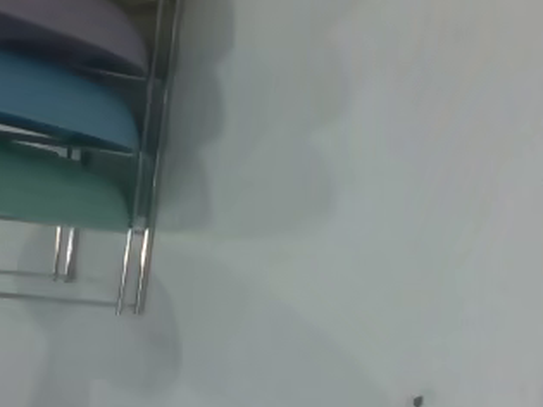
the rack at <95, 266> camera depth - 548 millimeters
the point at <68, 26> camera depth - 393 millimeters
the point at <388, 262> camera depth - 362 millimeters
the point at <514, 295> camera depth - 316 millimeters
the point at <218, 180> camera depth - 459 millimeters
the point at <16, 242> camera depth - 643 millimeters
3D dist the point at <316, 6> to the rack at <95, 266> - 204 millimeters
